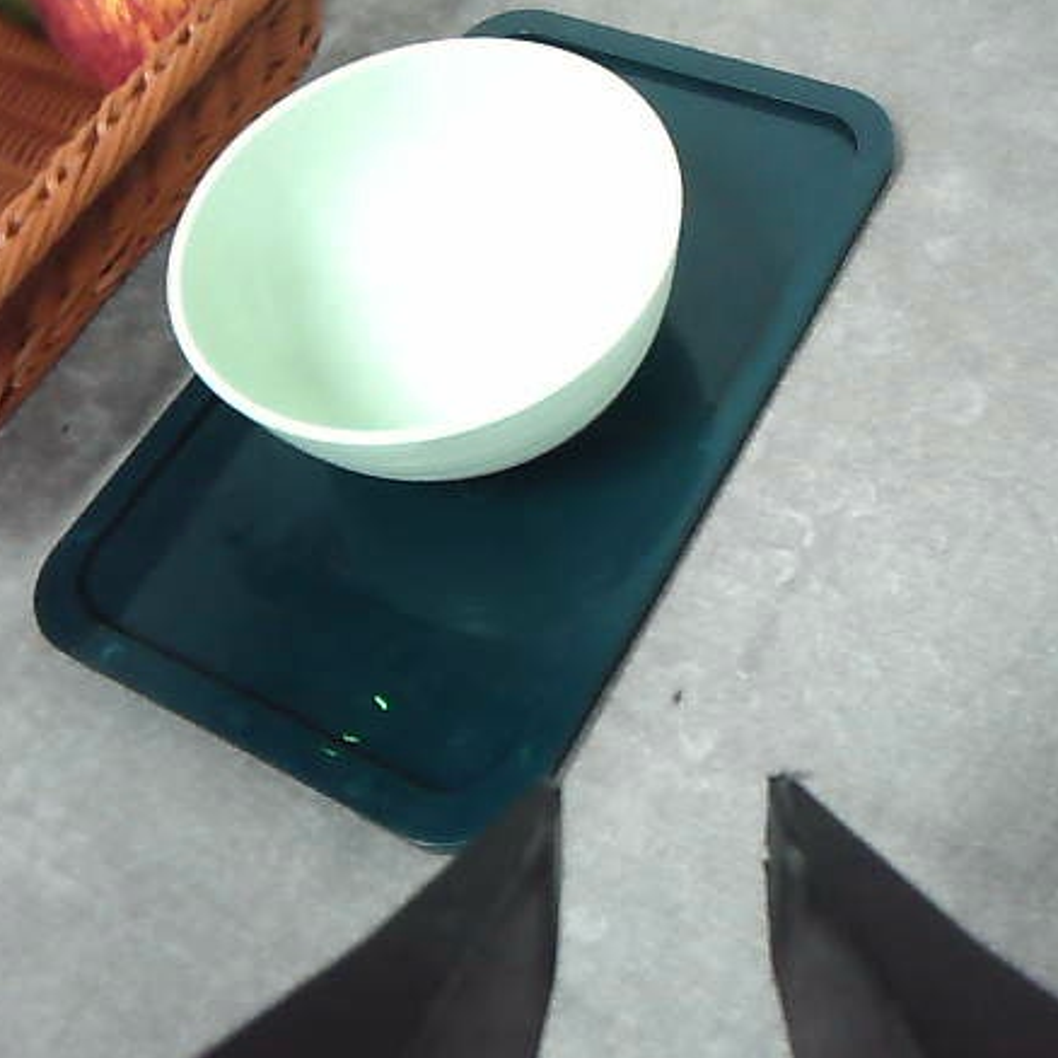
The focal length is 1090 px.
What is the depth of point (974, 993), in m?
0.079
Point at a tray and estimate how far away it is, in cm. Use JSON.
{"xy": [411, 646], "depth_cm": 29.2}
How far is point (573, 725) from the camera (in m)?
0.273
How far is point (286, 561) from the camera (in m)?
0.309
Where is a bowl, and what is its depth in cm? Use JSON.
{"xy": [423, 259], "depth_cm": 32.8}
